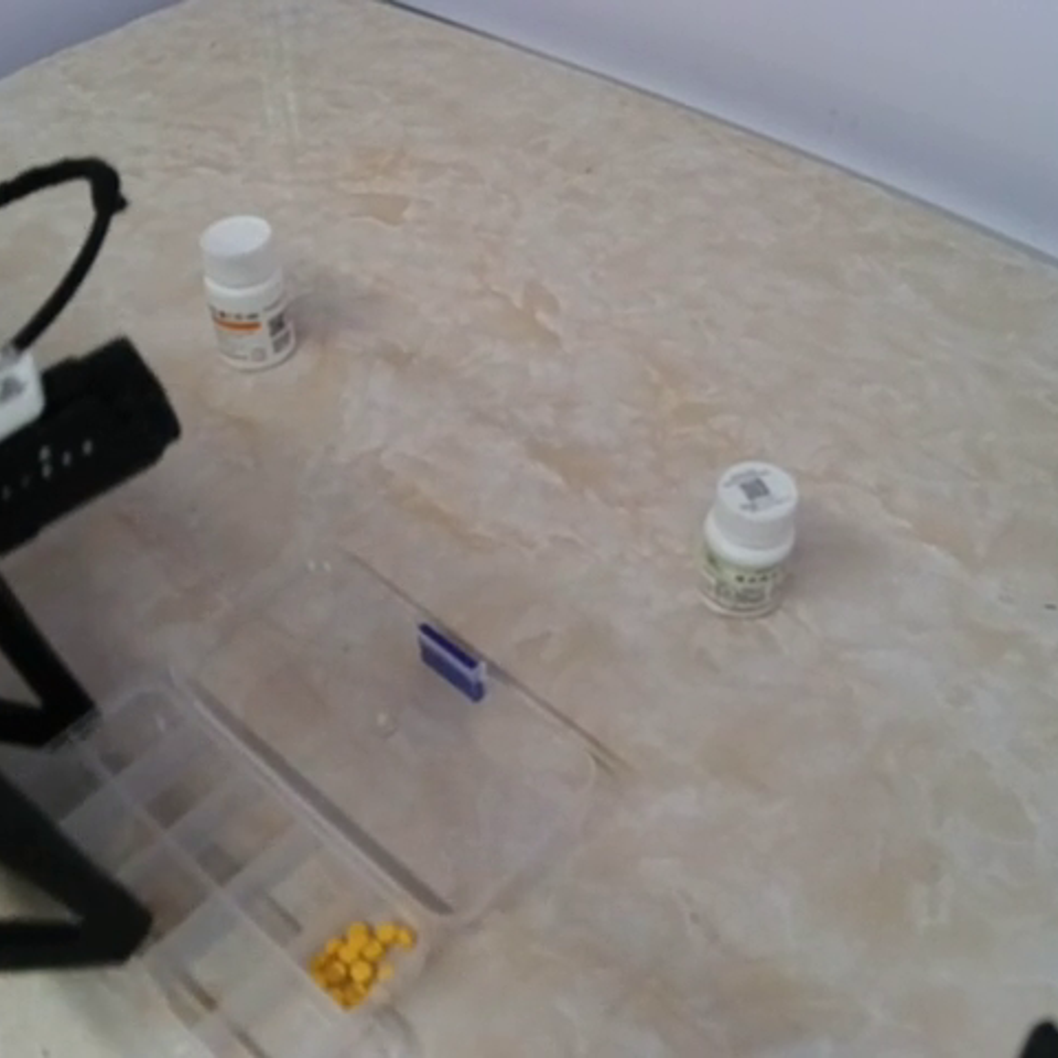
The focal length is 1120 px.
Operator: How much length does the white pill bottle at [247, 296] have? Answer in millimetres. Leave out the unit.
Robot: 64
Operator: The white cap at [236, 243] — how wide is it in reality? Answer in millimetres. Leave out the unit.
Robot: 28
Operator: Please tell me the depth of the white pill bottle at [247, 296] as seen from the camera. Answer in millimetres. Leave out the unit.
Robot: 440
Operator: Please work out how wide the white pill bottle at [247, 296] is. Answer in millimetres. Leave out the unit.
Robot: 32
